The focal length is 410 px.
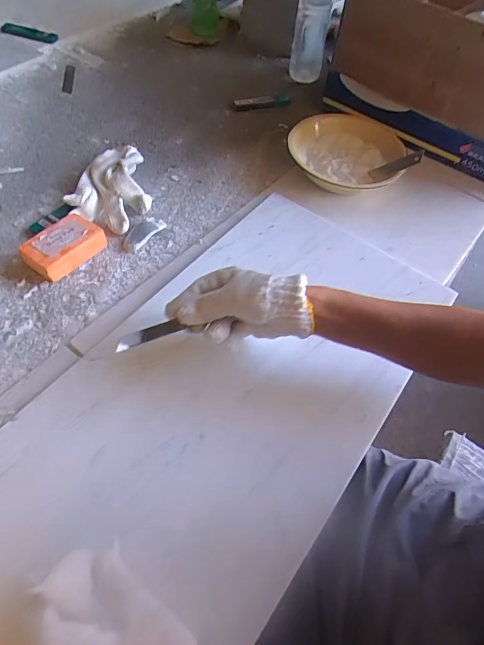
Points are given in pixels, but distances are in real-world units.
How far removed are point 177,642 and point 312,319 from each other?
0.278 m

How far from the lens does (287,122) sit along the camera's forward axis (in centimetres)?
76.3

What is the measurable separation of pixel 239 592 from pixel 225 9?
3.813ft

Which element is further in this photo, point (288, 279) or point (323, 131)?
point (323, 131)

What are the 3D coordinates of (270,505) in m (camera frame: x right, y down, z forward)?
(0.027, 0.176, 0.387)

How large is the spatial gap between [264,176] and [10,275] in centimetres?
40.8

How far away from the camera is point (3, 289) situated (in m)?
0.527

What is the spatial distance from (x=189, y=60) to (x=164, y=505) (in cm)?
85.7

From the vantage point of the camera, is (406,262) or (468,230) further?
(468,230)

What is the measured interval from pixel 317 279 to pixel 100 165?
36.7cm

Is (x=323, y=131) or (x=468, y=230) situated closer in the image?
(x=468, y=230)

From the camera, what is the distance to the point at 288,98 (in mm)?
806

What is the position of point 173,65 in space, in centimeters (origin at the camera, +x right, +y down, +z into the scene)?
(-13.9, -52.2, 85.2)

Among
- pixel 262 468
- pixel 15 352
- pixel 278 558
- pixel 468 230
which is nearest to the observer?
pixel 278 558

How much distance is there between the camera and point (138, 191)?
60.6cm

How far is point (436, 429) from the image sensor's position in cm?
125.6

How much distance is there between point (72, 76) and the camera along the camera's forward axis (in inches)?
32.11

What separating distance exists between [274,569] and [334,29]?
1.091 m

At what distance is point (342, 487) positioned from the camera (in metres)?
0.403

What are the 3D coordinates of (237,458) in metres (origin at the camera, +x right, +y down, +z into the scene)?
(-0.004, 0.141, 0.417)

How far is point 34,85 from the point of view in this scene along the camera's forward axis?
2.601ft

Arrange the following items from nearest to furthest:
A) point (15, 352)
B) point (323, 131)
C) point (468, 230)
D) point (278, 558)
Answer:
point (278, 558) → point (15, 352) → point (468, 230) → point (323, 131)

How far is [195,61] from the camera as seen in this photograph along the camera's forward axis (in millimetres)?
850
